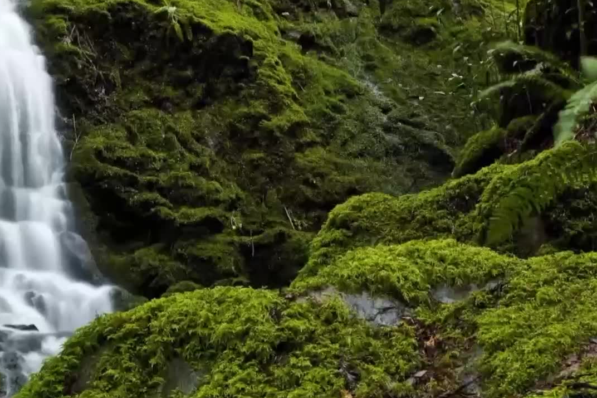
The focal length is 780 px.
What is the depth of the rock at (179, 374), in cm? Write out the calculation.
Opposite edges: (164, 376), (200, 376)
True size ≈ 11.0 cm
Size in the image = 200 − 164 = 36 px
Distance = focal length × true size ÷ size in the image = 780 × 11.0 ÷ 36 = 238.3 cm
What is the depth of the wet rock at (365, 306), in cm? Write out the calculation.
Opposite edges: (308, 294), (408, 316)
True size ≈ 34.0 cm
Size in the image = √((408 − 308)² + (316 − 294)²) = 102 px
Distance = focal length × true size ÷ size in the image = 780 × 34.0 ÷ 102 = 260.0 cm
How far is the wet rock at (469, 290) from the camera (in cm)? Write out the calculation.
Opposite edges: (431, 291), (499, 285)
True size ≈ 23.5 cm
Size in the image = √((499 − 431)² + (291 − 285)²) = 68 px
Distance = focal length × true size ÷ size in the image = 780 × 23.5 ÷ 68 = 269.6 cm
